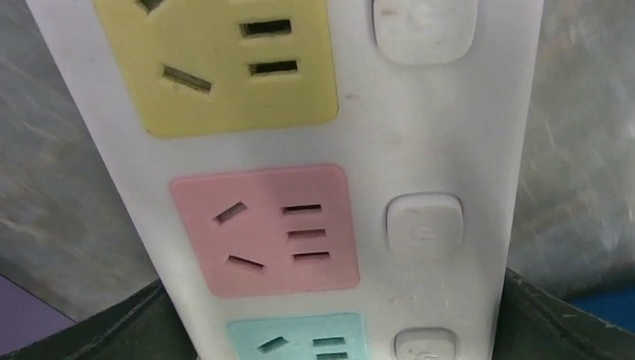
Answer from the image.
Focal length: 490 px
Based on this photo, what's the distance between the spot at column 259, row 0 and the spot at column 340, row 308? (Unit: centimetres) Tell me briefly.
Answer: The distance is about 6.9 cm.
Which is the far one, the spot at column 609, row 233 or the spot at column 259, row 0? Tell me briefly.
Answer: The spot at column 609, row 233 is the more distant one.
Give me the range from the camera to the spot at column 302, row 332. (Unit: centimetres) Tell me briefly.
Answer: About 11.7 cm.
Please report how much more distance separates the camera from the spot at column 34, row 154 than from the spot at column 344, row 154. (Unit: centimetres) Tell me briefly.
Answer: 3.7 cm, approximately.
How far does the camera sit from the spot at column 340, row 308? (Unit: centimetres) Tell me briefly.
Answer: It's about 11.2 cm away.
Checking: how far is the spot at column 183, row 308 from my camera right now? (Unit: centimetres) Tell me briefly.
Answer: 11.4 cm from the camera.
